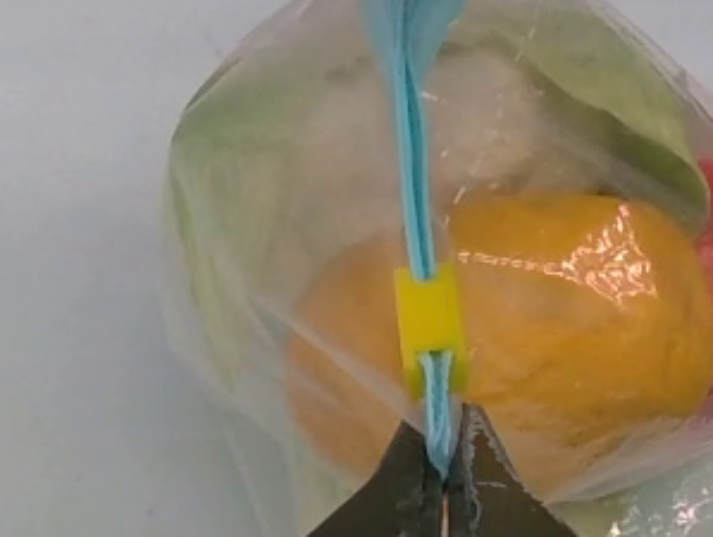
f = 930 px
Question: What is the distance between the camera and the surface at (x=635, y=137)?
Answer: 7.5 inches.

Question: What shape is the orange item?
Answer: A rounded, elongated oval

Question: The orange fruit @ (x=571, y=313) is it farther from camera than the zip-top bag @ (x=602, y=99)? True or false?
Answer: False.

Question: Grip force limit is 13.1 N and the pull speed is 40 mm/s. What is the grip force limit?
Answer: The grip force limit is 13.1 N.

Question: Work out how far the surface at (x=573, y=488) is from the camera's viewpoint.
Answer: 6.9 inches.

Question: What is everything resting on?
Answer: It is resting on a plain, pale grey-white surface.

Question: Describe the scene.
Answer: A clear plastic bag lies on a pale surface, holding a smooth orange, fruit-like item and a whitish item with green, leaf-like parts. A light blue strip with a yellow slider runs down over the bag, and dark gripper jaws pinch the strip's lower end. Something pinkish-red is partly visible at the right edge.

